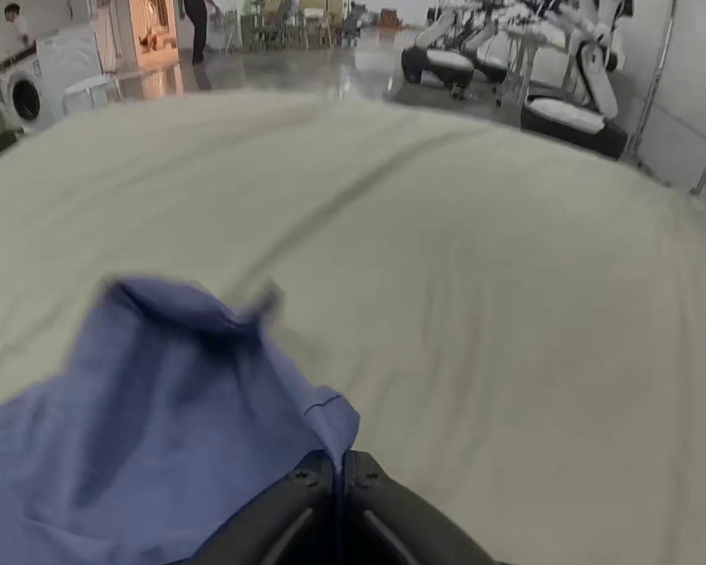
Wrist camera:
Question: What's the additional depth of the spot at pixel (468, 247) compared with the spot at pixel (398, 540) in centimetres?
Answer: From the viewpoint, the spot at pixel (468, 247) is farther than the spot at pixel (398, 540) by approximately 23.6 centimetres.

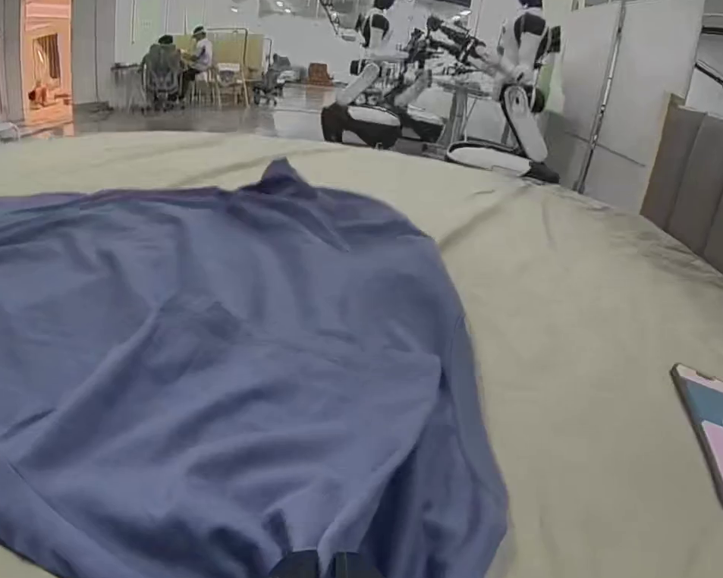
Question: What's the additional depth of the spot at pixel (543, 162) compared with the spot at pixel (353, 359) in centimetres?
Answer: From the viewpoint, the spot at pixel (543, 162) is farther than the spot at pixel (353, 359) by approximately 236.5 centimetres.

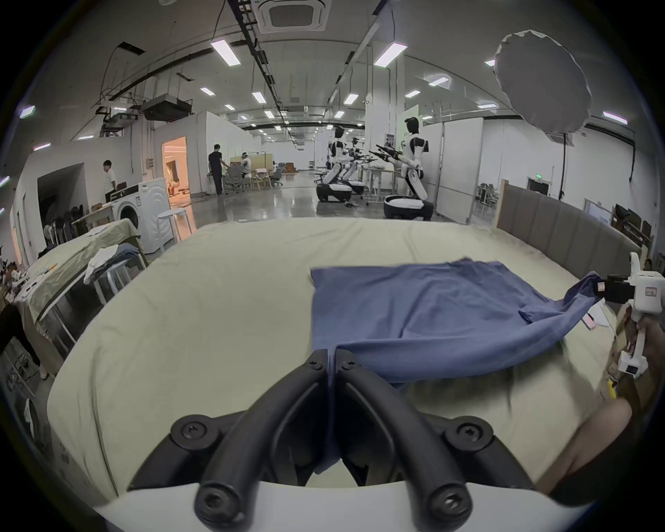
Question: What's the additional depth of the spot at pixel (397, 192) compared with the spot at pixel (247, 256) in centimetres?
Answer: From the viewpoint, the spot at pixel (397, 192) is farther than the spot at pixel (247, 256) by approximately 442.7 centimetres.

